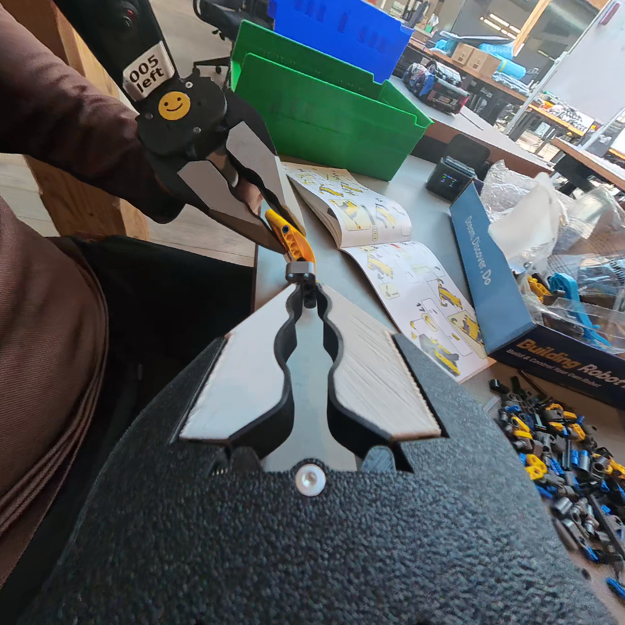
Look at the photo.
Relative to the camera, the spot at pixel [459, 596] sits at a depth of 38 mm.
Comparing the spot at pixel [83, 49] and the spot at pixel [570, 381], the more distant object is the spot at pixel [83, 49].
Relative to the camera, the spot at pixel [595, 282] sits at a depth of 349 mm.
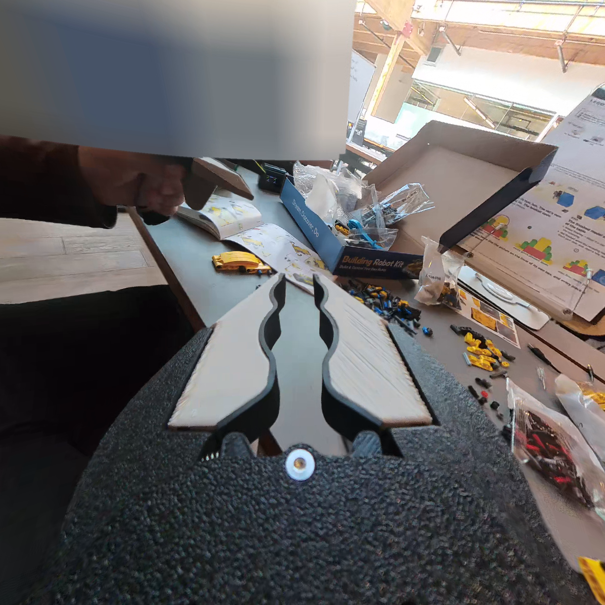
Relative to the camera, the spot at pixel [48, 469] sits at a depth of 198 mm.
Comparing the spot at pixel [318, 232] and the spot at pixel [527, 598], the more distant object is the spot at pixel [318, 232].
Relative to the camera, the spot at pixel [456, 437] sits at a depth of 61 mm.
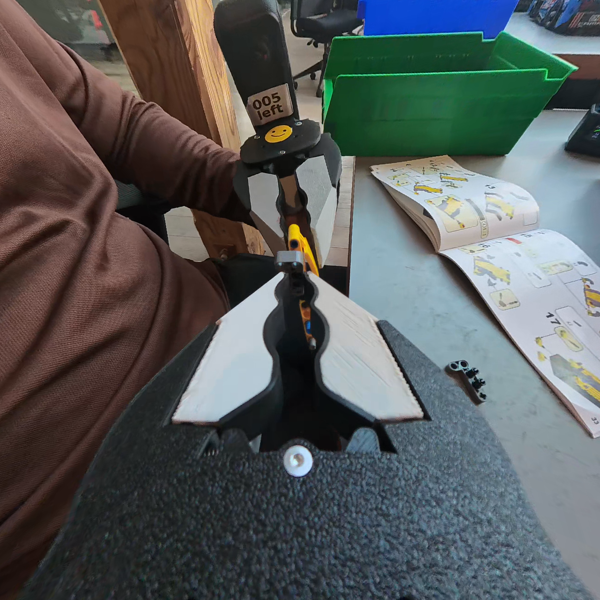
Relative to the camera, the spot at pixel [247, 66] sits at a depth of 184 mm.
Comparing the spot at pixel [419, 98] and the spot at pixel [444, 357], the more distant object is the spot at pixel [419, 98].
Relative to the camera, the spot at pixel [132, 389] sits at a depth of 179 mm.
